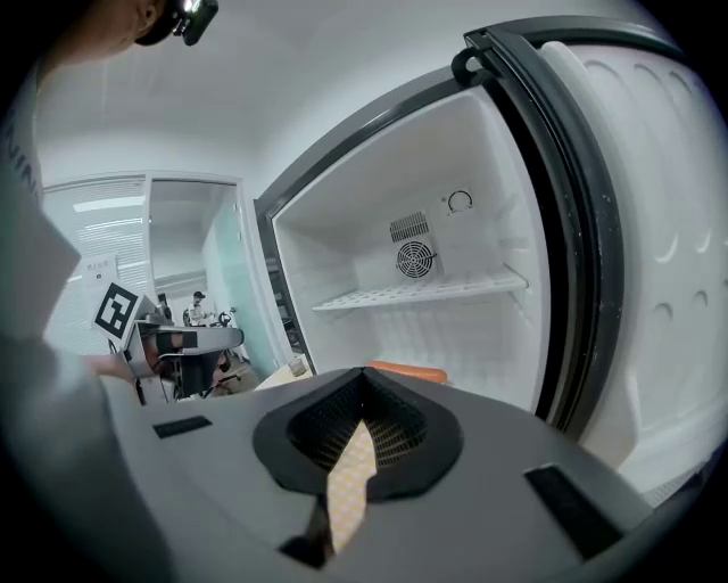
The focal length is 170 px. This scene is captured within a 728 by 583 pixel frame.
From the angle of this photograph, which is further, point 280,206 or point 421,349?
point 421,349

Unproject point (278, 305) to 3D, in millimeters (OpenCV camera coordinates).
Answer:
(-904, 167, 1680)

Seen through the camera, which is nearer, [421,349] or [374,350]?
[421,349]

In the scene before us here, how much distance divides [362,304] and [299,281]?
135 millimetres

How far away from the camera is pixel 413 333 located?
38.3cm

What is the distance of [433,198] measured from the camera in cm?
29.0

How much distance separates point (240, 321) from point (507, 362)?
2.37 metres

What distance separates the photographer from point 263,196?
145.1 centimetres

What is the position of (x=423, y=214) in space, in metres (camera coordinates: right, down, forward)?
(0.113, -0.145, 0.309)

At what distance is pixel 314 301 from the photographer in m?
0.33

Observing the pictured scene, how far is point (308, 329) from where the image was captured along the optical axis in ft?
1.03

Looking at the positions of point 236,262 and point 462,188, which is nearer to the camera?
point 462,188

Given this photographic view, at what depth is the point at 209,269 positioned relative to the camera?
2.23 m

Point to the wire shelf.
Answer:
[415, 293]

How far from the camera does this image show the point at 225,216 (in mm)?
1518

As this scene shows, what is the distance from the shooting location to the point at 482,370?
0.29 m

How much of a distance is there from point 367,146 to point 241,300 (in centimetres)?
201.7

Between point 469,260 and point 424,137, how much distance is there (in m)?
0.22
